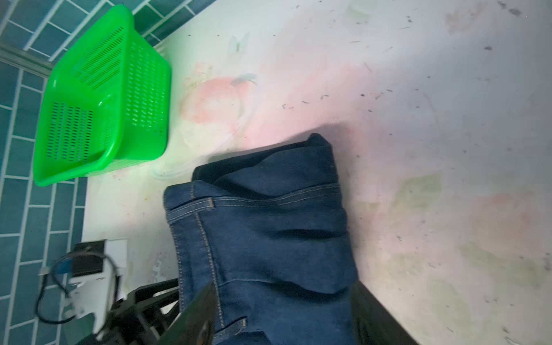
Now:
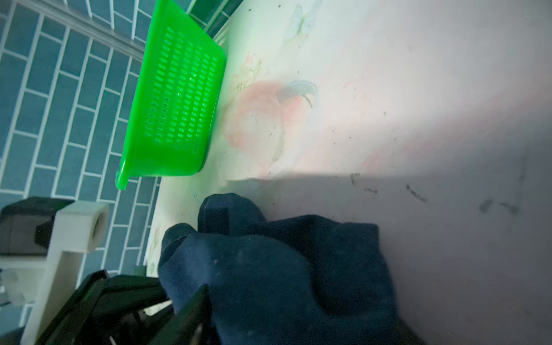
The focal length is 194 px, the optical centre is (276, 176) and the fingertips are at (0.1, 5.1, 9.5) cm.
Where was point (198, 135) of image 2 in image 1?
[162, 123]
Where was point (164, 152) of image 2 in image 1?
[140, 134]
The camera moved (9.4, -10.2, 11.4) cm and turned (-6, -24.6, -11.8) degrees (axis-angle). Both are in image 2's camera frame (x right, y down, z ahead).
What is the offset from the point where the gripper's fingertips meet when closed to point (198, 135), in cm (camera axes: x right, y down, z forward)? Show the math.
Same point in image 1: (162, 123)
Lens distortion: small
Without the rotation = (162, 123) rotated by (6, 24.6, 11.8) degrees = (267, 96)
Parallax in x = 267 - 198 = 69 px
Pixels from centre = 267 - 276 = -9 px
Depth = (focal length * move right - pixels from centre * move ahead) / parallax = (194 * 9.4 - (-9) * 11.4) / 69 = (1823.6 - (-102.6)) / 69 = 1926.2 / 69 = 27.9 cm
Right of the camera ≈ -11.2 cm
Down from the camera ≈ -5.5 cm
From the fingertips = (right, down, depth) - fingertips = (-11.2, -5.5, 27.9) - (0.1, 5.1, 9.5) = (-11.3, -10.6, 18.4) cm
Between the fingers? no
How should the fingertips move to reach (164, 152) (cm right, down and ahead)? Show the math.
Same point in image 1: (140, 134)
Lens distortion: small
Without the rotation = (140, 134) rotated by (6, 24.6, 11.8) degrees = (249, 105)
Parallax in x = 249 - 164 = 85 px
Pixels from centre = 249 - 276 = -27 px
Depth = (focal length * move right - pixels from centre * move ahead) / parallax = (194 * 9.4 - (-27) * 11.4) / 85 = (1823.6 - (-307.8)) / 85 = 2131.4 / 85 = 25.1 cm
Right of the camera ≈ -14.6 cm
Down from the camera ≈ -3.0 cm
From the fingertips = (right, down, depth) - fingertips = (-14.6, -3.0, 25.1) - (0.1, 5.1, 9.5) = (-14.7, -8.1, 15.6) cm
Between the fingers? no
